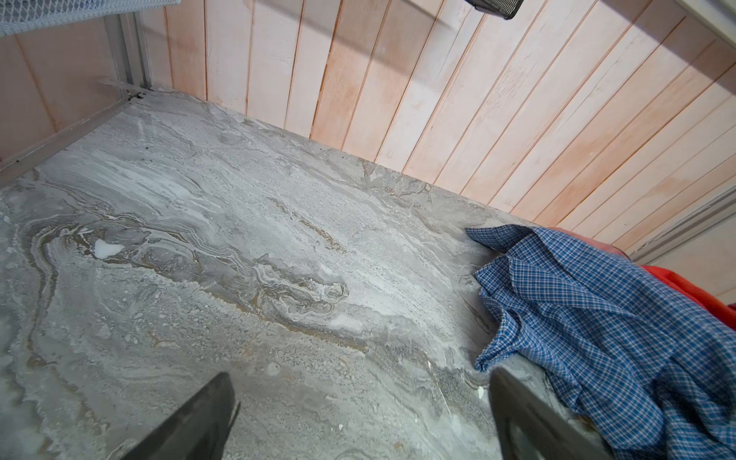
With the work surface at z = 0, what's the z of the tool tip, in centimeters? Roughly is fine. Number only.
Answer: 14
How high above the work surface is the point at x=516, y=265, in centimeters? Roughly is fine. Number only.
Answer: 6
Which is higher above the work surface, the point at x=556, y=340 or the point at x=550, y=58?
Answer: point at x=550, y=58
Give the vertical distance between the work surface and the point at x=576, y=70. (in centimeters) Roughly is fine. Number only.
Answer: 25
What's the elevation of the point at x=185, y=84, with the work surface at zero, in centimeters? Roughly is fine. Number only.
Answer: 0
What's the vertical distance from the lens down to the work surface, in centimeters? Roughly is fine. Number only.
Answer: 24
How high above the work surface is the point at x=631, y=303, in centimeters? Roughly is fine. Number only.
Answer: 11
